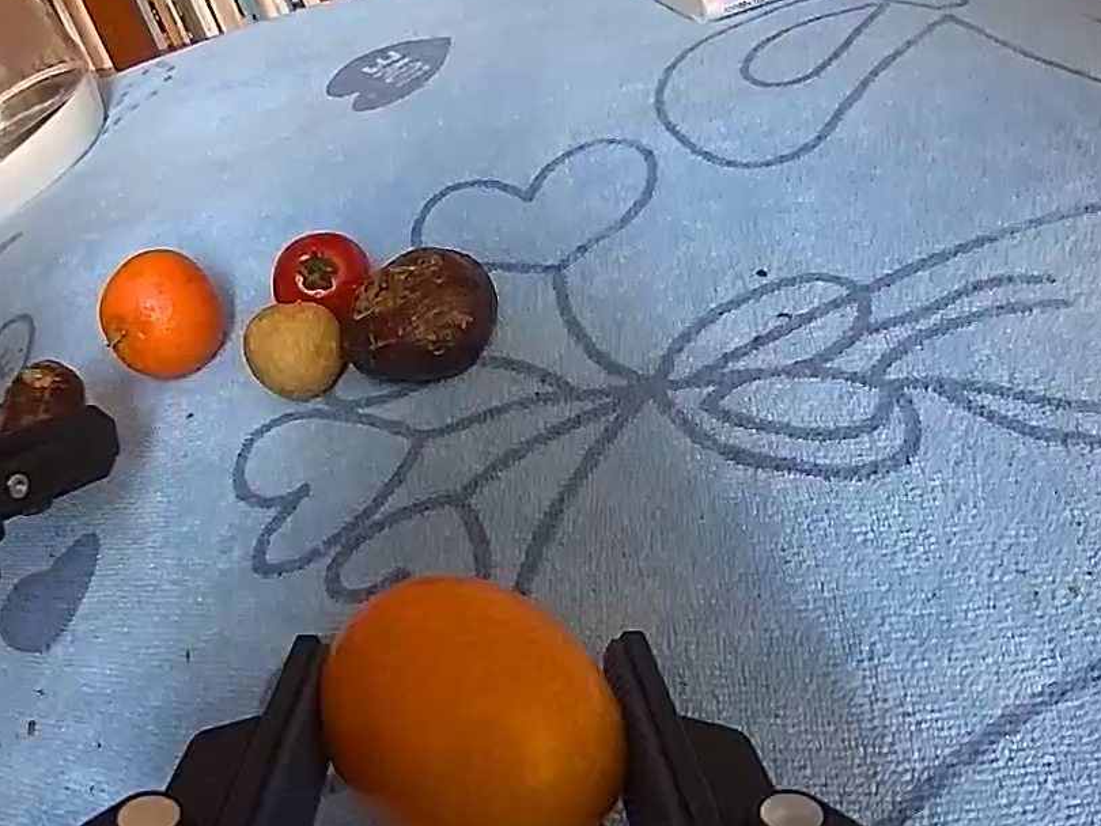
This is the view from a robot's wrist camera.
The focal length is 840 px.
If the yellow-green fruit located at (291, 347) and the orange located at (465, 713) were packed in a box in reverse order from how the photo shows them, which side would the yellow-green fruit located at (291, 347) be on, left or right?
right
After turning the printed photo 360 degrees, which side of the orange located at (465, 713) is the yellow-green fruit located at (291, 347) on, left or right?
left
